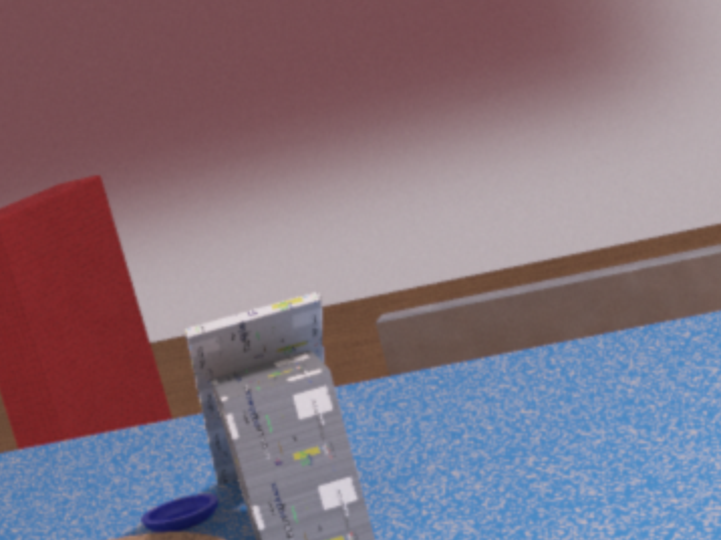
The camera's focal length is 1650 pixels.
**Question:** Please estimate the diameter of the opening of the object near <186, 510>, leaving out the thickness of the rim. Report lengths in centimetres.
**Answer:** 4

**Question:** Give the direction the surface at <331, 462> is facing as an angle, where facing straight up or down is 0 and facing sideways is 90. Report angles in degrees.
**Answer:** 90

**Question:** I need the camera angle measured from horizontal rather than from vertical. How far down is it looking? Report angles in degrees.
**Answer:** 9

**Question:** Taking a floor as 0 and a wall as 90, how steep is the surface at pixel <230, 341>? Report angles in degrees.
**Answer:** 34

